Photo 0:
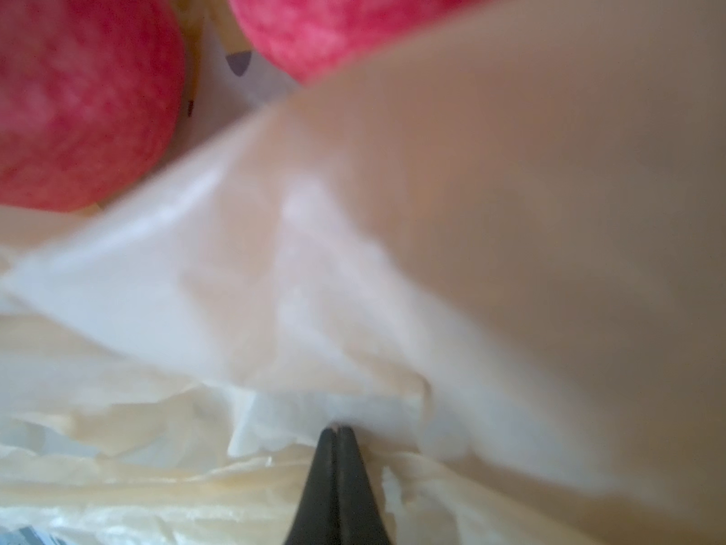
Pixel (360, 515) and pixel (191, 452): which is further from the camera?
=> pixel (191, 452)
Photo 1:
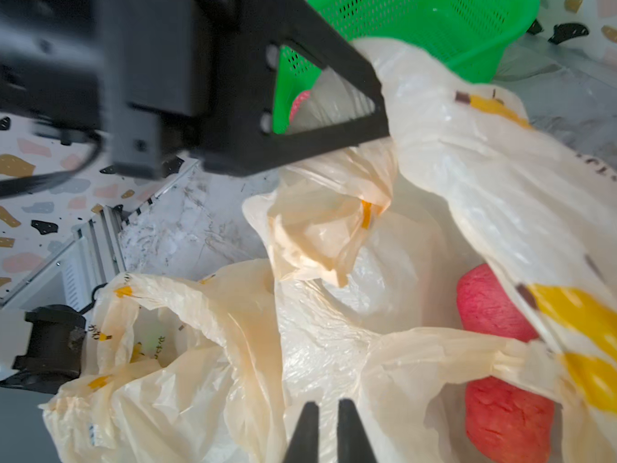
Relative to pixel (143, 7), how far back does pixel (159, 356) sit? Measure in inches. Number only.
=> 14.7
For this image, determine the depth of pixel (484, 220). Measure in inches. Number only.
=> 3.5
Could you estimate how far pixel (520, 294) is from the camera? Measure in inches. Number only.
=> 3.3
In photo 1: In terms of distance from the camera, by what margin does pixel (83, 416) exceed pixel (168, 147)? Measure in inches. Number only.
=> 8.7
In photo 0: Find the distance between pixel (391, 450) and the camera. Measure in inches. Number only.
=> 3.7
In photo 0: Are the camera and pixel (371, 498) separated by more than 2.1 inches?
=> yes
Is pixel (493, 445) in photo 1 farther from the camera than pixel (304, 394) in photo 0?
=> yes
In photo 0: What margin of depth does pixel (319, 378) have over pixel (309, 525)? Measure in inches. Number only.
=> 1.3
